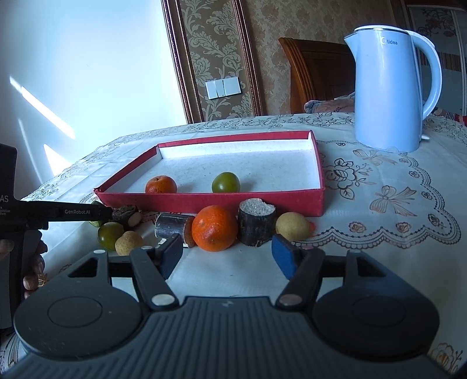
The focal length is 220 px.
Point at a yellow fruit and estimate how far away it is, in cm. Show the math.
Location: (292, 226)
Edges: (275, 227), (310, 226)
Span in the image = √((310 - 275)² + (227 - 226)²) = 35 px
Actual span ≈ 3.1 cm
Depth = focal length · actual span / span in the image = 220 · 3.1 / 35 = 19.5 cm
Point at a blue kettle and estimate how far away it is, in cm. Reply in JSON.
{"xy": [391, 90], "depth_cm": 26.9}
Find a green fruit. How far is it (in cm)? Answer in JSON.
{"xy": [109, 234], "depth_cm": 21.3}
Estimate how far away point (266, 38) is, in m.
1.038
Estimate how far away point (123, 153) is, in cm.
60.0
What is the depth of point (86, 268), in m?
0.069
